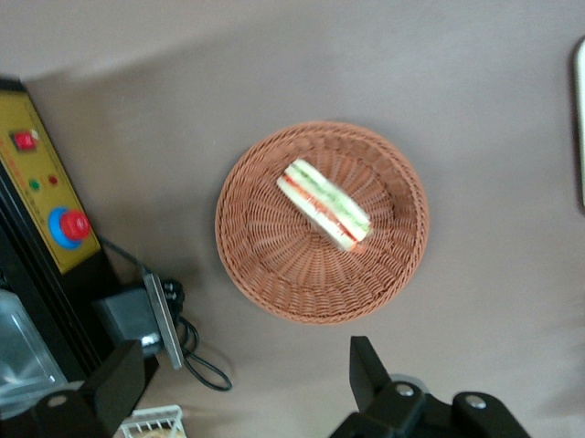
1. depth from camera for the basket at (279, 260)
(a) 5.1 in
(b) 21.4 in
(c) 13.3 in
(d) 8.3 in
(b)
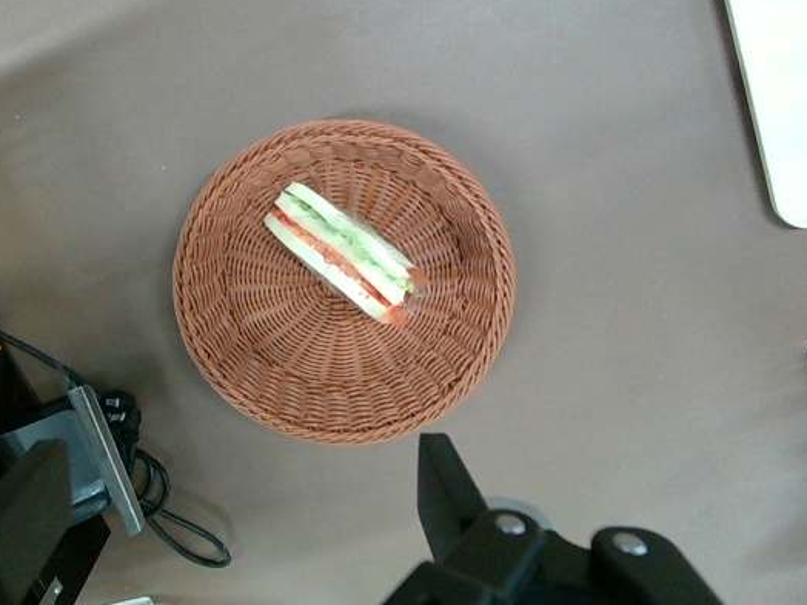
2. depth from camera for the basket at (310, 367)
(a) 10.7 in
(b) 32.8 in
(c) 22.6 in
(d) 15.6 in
(c)
